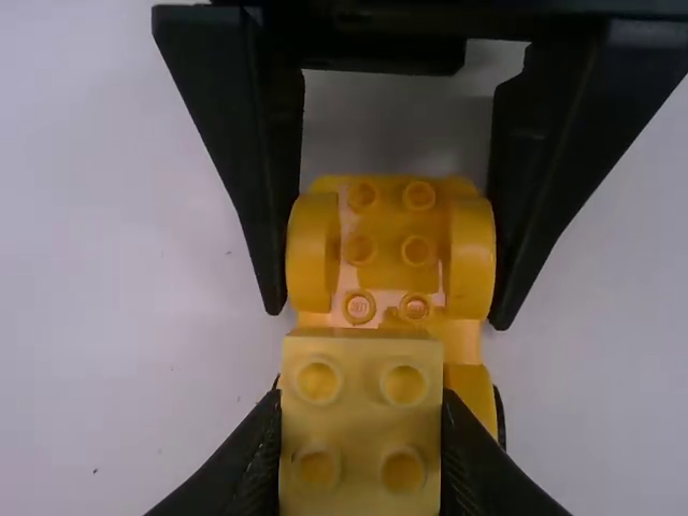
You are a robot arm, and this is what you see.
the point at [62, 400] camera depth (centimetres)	14
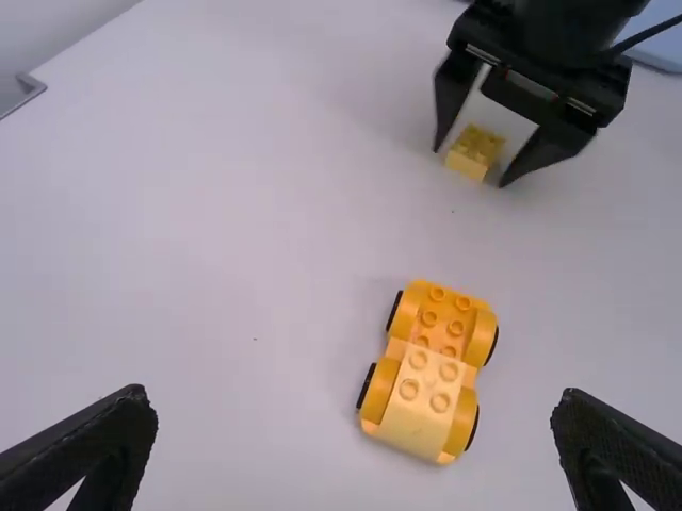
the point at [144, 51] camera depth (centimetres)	38
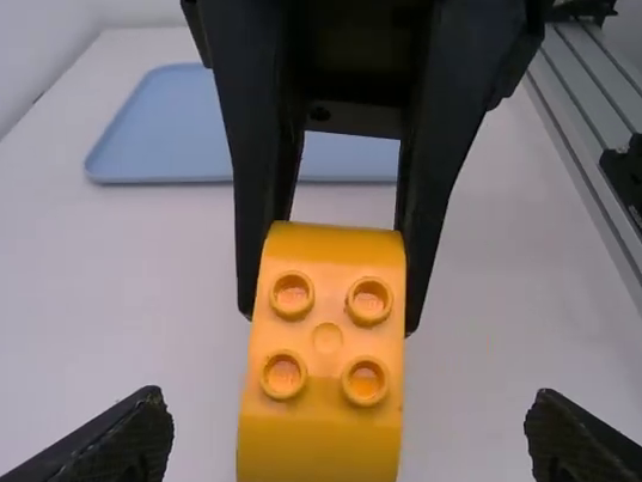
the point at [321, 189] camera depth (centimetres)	48
